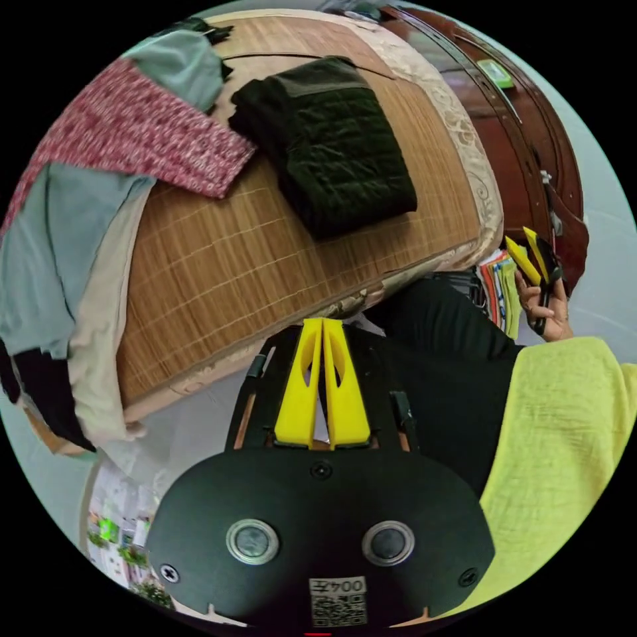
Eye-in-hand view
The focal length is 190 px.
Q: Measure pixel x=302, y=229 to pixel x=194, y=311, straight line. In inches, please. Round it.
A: approximately 9 inches
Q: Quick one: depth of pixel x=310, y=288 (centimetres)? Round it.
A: approximately 32 centimetres
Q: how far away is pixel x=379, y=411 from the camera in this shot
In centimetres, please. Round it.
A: approximately 7 centimetres
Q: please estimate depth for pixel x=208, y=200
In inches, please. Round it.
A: approximately 9 inches
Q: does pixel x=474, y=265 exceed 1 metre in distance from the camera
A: no
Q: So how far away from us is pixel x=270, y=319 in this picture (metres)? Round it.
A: approximately 0.31 metres
